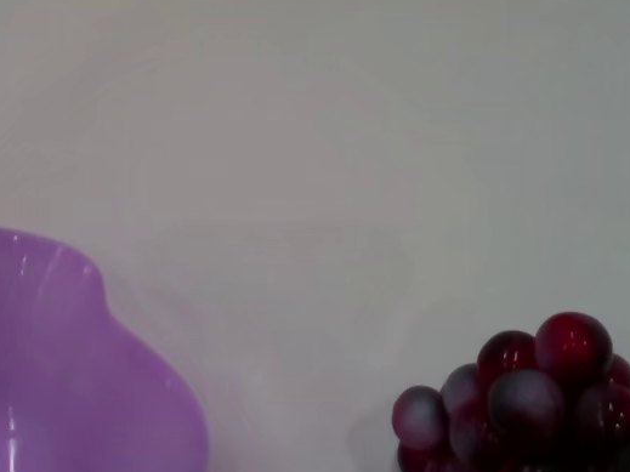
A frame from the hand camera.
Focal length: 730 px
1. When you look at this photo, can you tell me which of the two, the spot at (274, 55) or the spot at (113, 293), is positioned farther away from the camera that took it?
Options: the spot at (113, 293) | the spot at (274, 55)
the spot at (274, 55)
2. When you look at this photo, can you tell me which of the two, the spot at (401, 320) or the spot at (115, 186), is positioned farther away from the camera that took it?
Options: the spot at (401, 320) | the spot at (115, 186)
the spot at (115, 186)
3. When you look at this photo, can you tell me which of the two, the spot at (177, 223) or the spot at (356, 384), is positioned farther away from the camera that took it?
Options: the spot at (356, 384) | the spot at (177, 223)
the spot at (177, 223)
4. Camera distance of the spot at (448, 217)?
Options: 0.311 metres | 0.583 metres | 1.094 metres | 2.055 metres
0.311 metres
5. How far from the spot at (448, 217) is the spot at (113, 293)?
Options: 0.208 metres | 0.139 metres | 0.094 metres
0.139 metres
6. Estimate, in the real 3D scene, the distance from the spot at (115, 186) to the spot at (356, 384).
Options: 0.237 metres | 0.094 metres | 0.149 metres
0.149 metres
